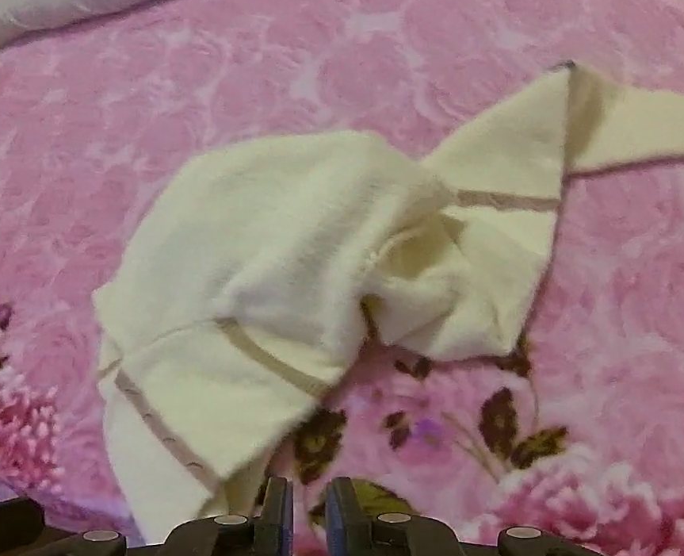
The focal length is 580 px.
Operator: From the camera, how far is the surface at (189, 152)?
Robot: Roughly 688 millimetres.
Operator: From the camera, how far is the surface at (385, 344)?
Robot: Roughly 446 millimetres.
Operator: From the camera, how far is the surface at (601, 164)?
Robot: Roughly 473 millimetres.
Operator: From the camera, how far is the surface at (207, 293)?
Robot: Roughly 469 millimetres.
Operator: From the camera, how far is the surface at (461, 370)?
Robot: Roughly 432 millimetres.
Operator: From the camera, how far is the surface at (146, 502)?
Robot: Roughly 430 millimetres.
